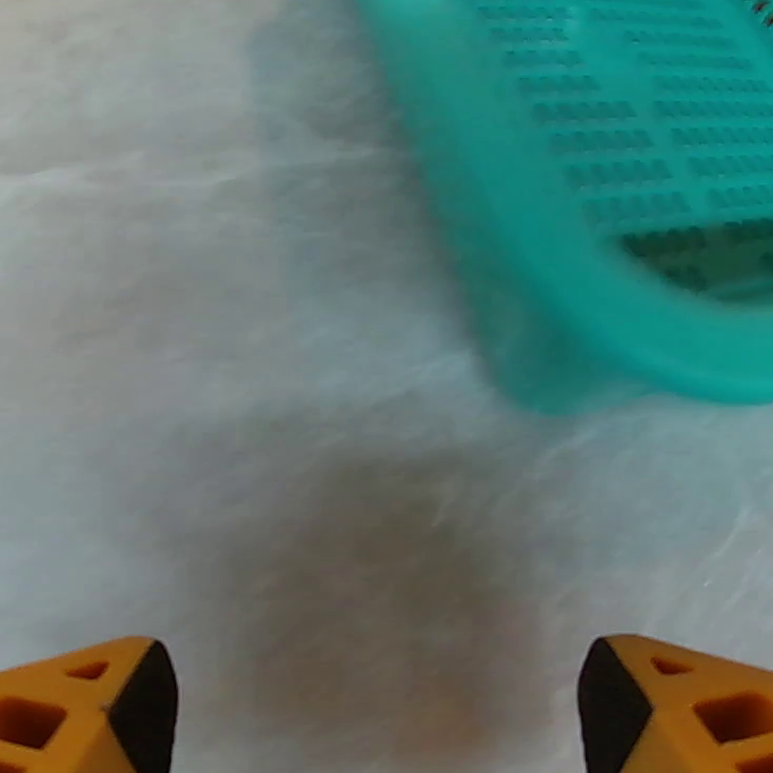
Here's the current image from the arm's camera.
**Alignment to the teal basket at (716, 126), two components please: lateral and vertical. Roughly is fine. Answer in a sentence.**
Jog 14 cm to the right and 3 cm up.

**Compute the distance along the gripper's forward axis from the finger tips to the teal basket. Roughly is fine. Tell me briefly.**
Still 19 cm.

